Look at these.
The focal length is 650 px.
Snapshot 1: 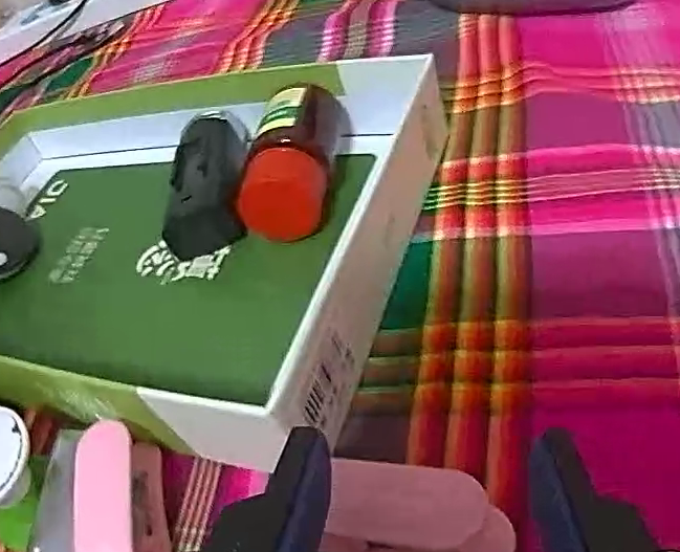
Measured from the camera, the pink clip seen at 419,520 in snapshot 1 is 12.1 centimeters away.
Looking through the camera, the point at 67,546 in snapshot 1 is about 15.3 centimeters away.
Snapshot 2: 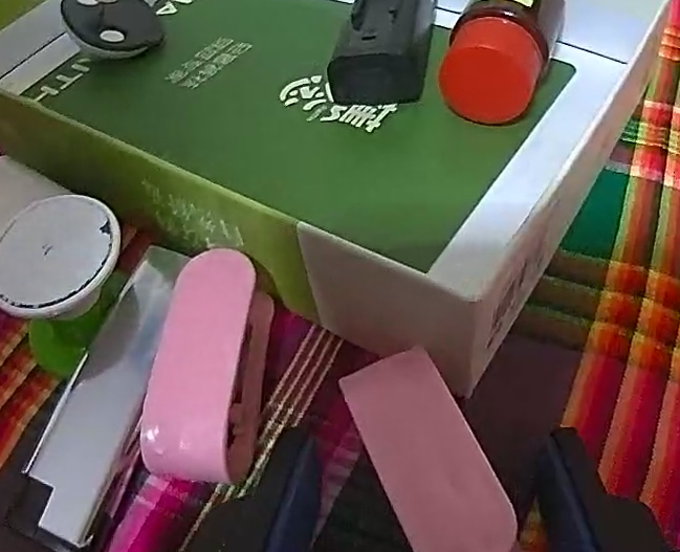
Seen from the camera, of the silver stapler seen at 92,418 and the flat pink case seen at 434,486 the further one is the silver stapler.
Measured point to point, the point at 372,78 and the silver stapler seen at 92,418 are 12.6 centimeters apart.
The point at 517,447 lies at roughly 12.5 centimeters from the camera.
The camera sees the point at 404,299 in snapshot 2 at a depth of 11.9 centimeters.
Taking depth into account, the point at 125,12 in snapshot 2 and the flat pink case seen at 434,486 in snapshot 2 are 21.7 centimeters apart.
